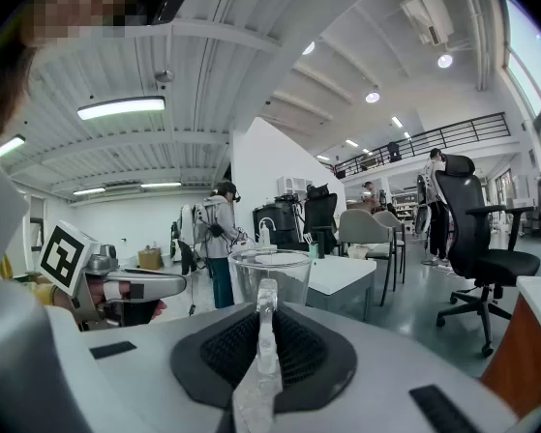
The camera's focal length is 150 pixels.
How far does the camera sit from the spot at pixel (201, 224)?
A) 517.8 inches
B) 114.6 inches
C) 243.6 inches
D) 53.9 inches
D) 53.9 inches
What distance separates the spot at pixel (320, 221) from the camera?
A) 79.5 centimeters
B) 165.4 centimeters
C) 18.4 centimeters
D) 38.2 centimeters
B) 165.4 centimeters
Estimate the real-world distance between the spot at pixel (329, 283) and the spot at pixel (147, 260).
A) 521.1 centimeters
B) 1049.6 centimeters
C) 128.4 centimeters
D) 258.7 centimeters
A) 521.1 centimeters
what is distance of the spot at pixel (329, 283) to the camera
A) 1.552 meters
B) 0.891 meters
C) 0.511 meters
C) 0.511 meters
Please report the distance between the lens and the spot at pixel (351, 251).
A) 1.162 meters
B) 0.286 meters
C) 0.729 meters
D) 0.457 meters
A) 1.162 meters
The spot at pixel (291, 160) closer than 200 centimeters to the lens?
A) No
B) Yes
A) No
